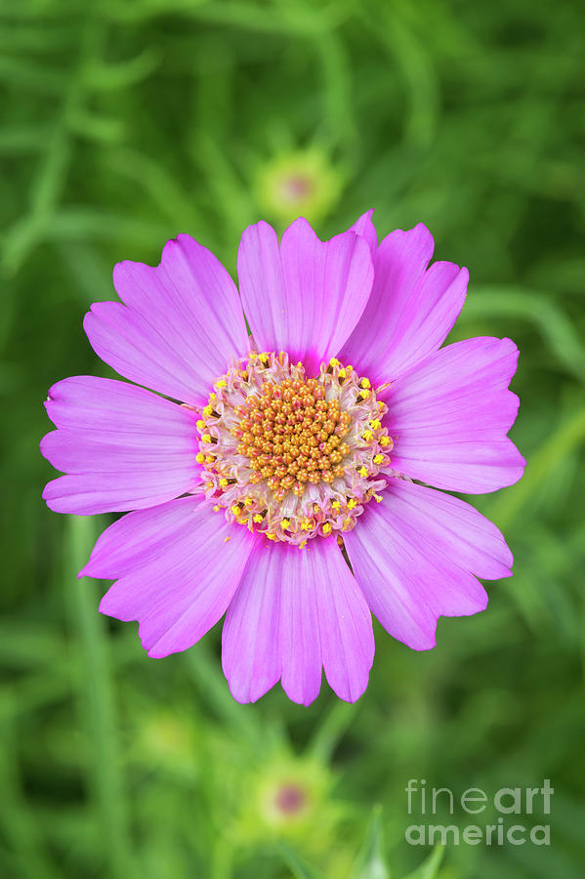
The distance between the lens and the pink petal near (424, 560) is 7 inches.
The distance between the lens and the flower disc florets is 7 inches.
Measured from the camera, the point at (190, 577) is 7 inches away.
